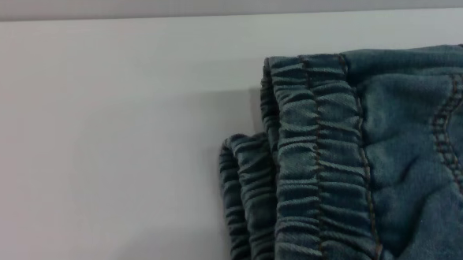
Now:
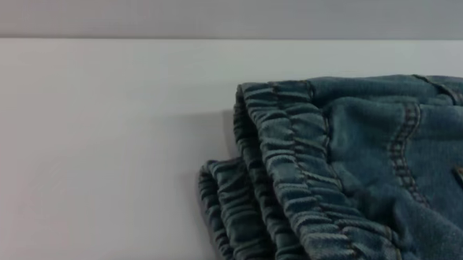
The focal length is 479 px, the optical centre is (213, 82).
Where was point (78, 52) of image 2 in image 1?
[96, 32]
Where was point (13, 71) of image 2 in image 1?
[30, 54]
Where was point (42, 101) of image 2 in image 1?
[61, 85]
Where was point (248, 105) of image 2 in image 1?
[273, 82]
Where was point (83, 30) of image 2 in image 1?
[100, 8]
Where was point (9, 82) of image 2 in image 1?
[27, 66]
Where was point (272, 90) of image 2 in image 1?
[302, 66]
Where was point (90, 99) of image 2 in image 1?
[110, 81]
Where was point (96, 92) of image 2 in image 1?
[116, 74]
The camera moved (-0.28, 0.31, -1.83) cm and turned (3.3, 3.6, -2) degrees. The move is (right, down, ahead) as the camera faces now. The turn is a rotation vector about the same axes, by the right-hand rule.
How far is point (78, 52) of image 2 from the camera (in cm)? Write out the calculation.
Match in image 1: (96, 32)
Lens distortion: small
With the camera's turn undone = (96, 32) rotated by (-3.3, -3.6, 2) degrees = (66, 55)
Shift in x = 66 − 78 = -12 px
Pixels from centre = 66 − 213 = -147 px
Depth = (focal length × move right − pixels from centre × move ahead) ÷ shift = (479 × (-0.28) − (-147) × (-1.83)) ÷ (-12) = (-134.12 − 269.01) ÷ (-12) = -403.13 ÷ (-12) = 33.6 cm
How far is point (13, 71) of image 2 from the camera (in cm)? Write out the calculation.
Match in image 1: (30, 54)
Lens distortion: small
With the camera's turn undone = (30, 54) rotated by (-3.3, -3.6, 2) degrees = (-4, 74)
Shift in x = -4 − 13 = -17 px
Pixels from centre = -4 − 213 = -217 px
Depth = (focal length × move right − pixels from centre × move ahead) ÷ shift = (479 × (-0.28) − (-217) × (-1.83)) ÷ (-17) = (-134.12 − 397.11) ÷ (-17) = -531.23 ÷ (-17) = 31.2 cm
